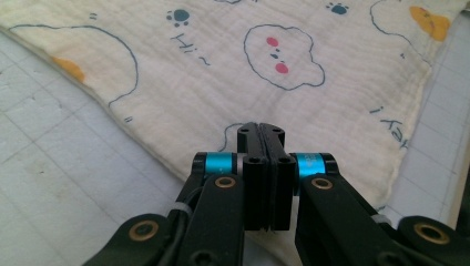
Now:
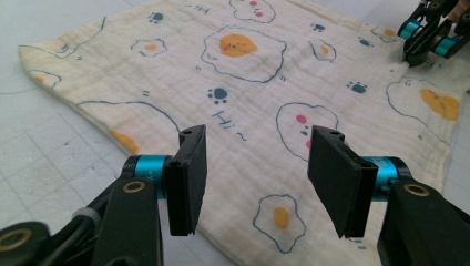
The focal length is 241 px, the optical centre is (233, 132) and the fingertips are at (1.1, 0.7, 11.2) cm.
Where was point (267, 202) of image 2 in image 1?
[232, 131]
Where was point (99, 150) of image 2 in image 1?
[40, 79]
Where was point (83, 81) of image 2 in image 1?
[16, 3]
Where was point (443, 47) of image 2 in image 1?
out of view
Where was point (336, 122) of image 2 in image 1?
[311, 45]
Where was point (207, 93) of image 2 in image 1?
[166, 15]
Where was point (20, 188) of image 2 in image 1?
out of view
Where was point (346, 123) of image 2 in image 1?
[322, 46]
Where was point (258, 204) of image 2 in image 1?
[224, 134]
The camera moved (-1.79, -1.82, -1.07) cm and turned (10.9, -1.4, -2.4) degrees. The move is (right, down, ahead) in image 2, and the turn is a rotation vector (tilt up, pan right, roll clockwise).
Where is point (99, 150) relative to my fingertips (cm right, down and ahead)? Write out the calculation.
In image 1: (40, 79)
Lens distortion: small
Corrected for the turn = (40, 79) rotated by (-10.9, 1.4, 2.4) degrees = (56, 119)
Disparity in x = 56 - 99 = -43 px
Pixels from centre = 56 - 233 = -177 px
Depth = (focal length × move right - pixels from centre × move ahead) / disparity = (241 × (-1.79) - (-177) × (-1.07)) / (-43) = (-431.39 - 189.39) / (-43) = -620.78 / (-43) = 14.4 cm
Right of the camera = (x - centre x) × depth / focal length = (99 - 233) × 14.4 / 241 = -8.0 cm
Down from the camera = (y - centre y) × depth / focal length = (150 - 132) × 14.4 / 241 = 1.1 cm
From the fingertips = (right, down, depth) - fingertips = (-8.0, 1.1, 14.4) - (1.1, 0.7, 11.2) = (-9.1, 0.4, 3.2) cm
Between the fingers? no
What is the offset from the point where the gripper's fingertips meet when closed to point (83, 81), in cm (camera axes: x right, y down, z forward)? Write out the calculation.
In image 1: (16, 3)
Lens distortion: small
Corrected for the turn = (16, 3) rotated by (-10.9, 1.4, 2.4) degrees = (47, 51)
Disparity in x = 47 - 83 = -36 px
Pixels from centre = 47 - 233 = -186 px
Depth = (focal length × move right - pixels from centre × move ahead) / disparity = (241 × (-1.79) - (-186) × (-1.07)) / (-36) = (-431.39 - 199.02) / (-36) = -630.41 / (-36) = 17.5 cm
Right of the camera ≈ -11.1 cm
Down from the camera ≈ -3.7 cm
From the fingertips = (right, down, depth) - fingertips = (-11.1, -3.7, 17.5) - (1.1, 0.7, 11.2) = (-12.2, -4.4, 6.3) cm
Between the fingers? no
